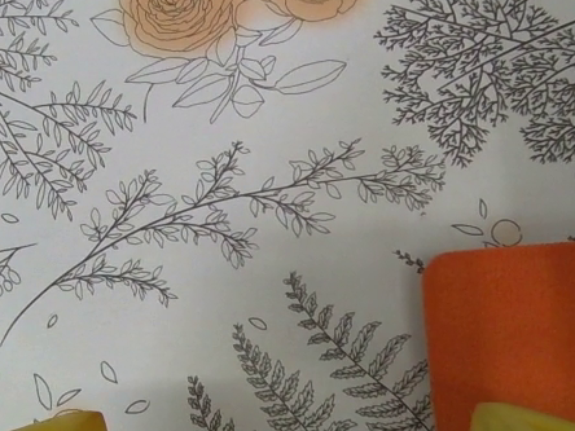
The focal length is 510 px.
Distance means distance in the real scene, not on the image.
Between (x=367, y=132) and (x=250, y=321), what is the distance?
60mm

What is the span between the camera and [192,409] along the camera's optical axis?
128 millimetres

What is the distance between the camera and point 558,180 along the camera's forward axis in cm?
13.2

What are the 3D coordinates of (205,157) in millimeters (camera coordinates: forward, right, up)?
(144, -23, 16)

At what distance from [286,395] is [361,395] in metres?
0.019

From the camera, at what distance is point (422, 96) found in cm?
14.1

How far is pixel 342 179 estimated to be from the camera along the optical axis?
13.8 centimetres

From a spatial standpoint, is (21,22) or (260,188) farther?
(21,22)

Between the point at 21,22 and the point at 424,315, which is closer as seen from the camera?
the point at 424,315

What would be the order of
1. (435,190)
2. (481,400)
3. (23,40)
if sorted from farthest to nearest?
(23,40)
(435,190)
(481,400)

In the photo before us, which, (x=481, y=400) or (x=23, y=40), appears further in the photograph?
(x=23, y=40)

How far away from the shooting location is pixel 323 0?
0.495ft

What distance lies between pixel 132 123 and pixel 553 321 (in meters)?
0.122

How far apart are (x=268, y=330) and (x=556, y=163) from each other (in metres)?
0.087

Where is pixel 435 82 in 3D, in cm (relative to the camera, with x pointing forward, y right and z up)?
(14.1, 4.1, 3.6)

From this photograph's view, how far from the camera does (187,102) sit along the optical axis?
0.148 metres

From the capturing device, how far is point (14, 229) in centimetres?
14.6

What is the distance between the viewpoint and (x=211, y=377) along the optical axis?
0.130 metres

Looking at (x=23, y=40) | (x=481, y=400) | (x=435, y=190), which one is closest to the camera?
(x=481, y=400)

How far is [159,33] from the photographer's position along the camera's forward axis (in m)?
0.155

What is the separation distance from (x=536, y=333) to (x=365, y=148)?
6.3 centimetres

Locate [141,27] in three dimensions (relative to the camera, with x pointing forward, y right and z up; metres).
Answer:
(0.156, -0.044, 0.057)
